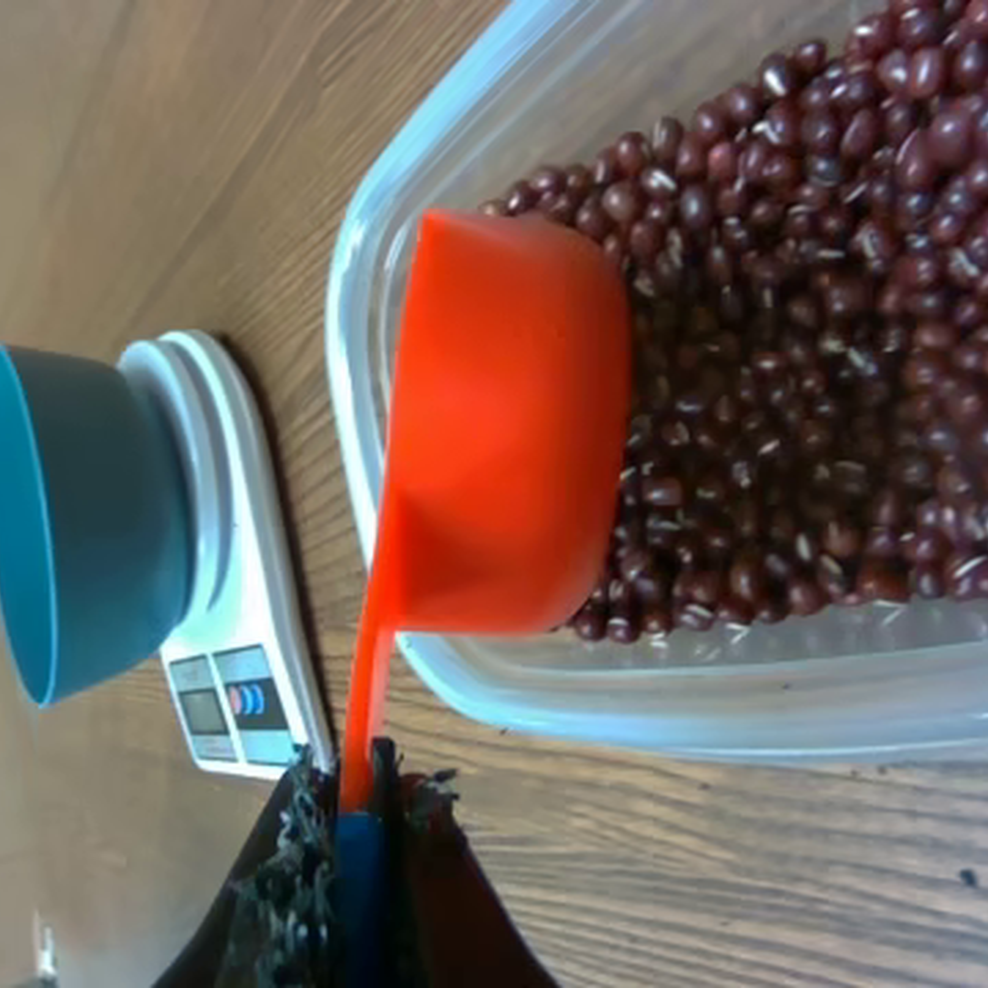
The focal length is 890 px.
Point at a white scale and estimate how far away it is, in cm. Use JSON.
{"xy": [234, 654], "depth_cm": 41.0}
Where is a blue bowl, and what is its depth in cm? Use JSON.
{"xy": [80, 476], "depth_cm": 34.6}
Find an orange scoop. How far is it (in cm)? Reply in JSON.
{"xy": [509, 563], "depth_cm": 10.7}
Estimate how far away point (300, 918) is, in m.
0.063
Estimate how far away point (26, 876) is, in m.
1.101
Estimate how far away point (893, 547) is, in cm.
13.3
